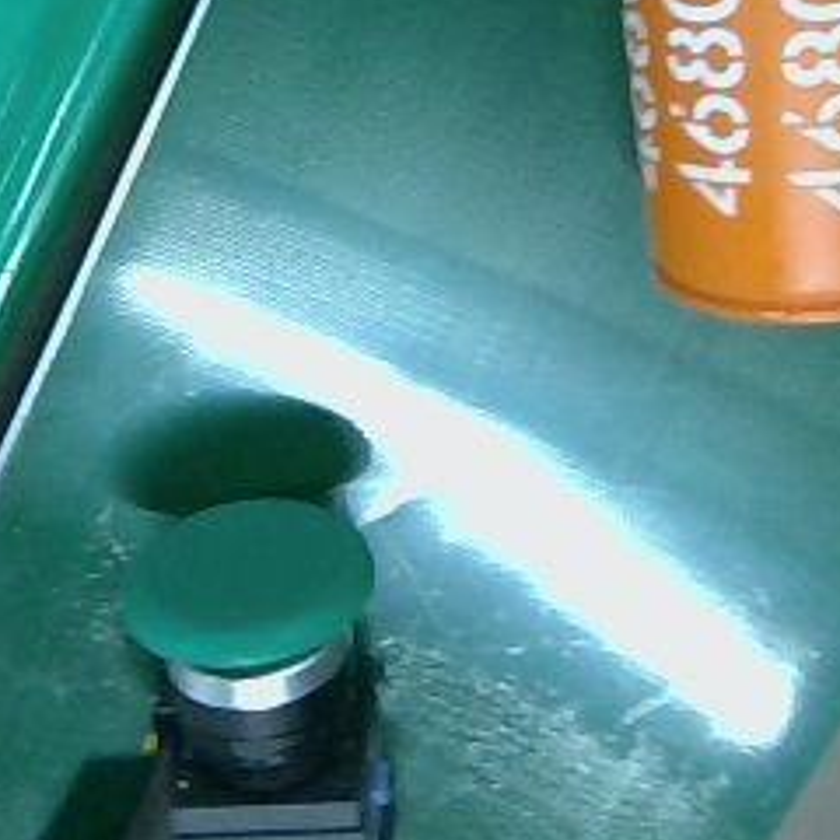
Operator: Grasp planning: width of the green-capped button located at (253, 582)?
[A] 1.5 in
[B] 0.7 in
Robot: A
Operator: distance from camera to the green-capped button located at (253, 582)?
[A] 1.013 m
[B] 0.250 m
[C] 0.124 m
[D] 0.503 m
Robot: B
